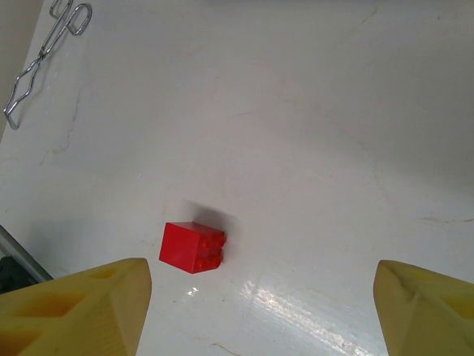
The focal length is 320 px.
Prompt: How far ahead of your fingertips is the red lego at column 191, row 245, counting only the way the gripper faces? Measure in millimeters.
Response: about 120 millimeters

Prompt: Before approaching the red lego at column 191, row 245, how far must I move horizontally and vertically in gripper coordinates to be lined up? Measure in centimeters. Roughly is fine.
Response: left by 5 centimeters, down by 10 centimeters

